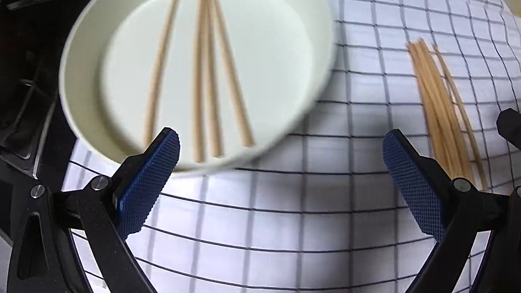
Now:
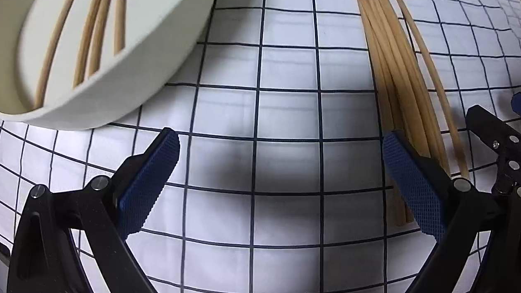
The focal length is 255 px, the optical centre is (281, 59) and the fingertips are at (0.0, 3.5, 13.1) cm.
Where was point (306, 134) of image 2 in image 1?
[375, 169]
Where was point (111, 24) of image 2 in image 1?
[223, 79]
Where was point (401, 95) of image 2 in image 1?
[444, 137]
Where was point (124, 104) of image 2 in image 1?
[249, 151]
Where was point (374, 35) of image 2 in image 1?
[426, 90]
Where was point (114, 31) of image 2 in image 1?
[228, 88]
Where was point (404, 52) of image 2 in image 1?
[446, 104]
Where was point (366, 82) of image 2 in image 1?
[421, 129]
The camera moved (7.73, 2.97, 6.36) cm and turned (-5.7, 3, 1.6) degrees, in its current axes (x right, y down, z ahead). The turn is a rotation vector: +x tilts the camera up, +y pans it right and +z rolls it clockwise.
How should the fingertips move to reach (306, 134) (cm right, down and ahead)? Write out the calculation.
Same point in image 1: (375, 169)
Lens distortion: too large to triangulate
Estimated depth ≈ 17.8 cm
Right of the camera ≈ 1.8 cm
Down from the camera ≈ 5.5 cm
From the fingertips = (right, down, depth) − fingertips = (1.8, 5.5, 17.8) − (0.0, 3.5, 13.1) = (1.8, 2.0, 4.7) cm
Would the fingertips close on that exact spot? no
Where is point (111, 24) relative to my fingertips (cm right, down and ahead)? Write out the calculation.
Same point in image 1: (223, 79)
Lens distortion: too large to triangulate
Estimated depth ≈ 18.9 cm
Right of the camera ≈ -15.1 cm
Down from the camera ≈ -3.1 cm
From the fingertips = (right, down, depth) − fingertips = (-15.1, -3.1, 18.9) − (0.0, 3.5, 13.1) = (-15.1, -6.6, 5.8) cm
Would the fingertips close on that exact spot? no
